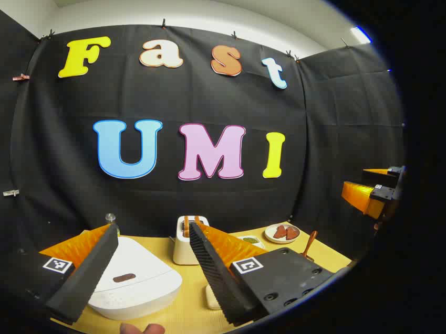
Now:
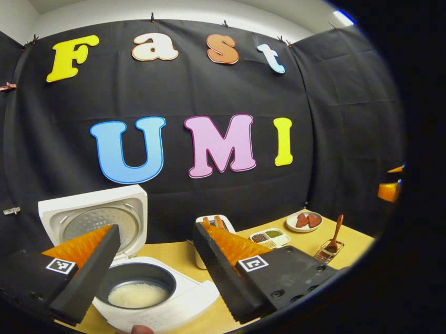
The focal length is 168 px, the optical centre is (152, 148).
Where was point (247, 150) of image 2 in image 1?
[236, 160]
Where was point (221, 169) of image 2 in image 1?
[209, 174]
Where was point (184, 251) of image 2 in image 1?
[164, 247]
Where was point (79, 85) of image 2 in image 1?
[87, 83]
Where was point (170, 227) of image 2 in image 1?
[154, 223]
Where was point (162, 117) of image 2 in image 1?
[159, 121]
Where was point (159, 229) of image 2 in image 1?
[143, 223]
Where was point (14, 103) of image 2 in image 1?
[26, 93]
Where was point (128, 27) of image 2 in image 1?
[140, 31]
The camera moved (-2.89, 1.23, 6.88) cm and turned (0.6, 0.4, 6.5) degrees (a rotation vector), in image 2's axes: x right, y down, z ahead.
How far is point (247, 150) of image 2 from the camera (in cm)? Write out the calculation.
In image 1: (236, 160)
Lens distortion: too large to triangulate
Estimated depth ~ 72.1 cm
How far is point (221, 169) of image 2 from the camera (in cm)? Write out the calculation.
In image 1: (209, 174)
Lens distortion: too large to triangulate
Estimated depth ~ 71.1 cm
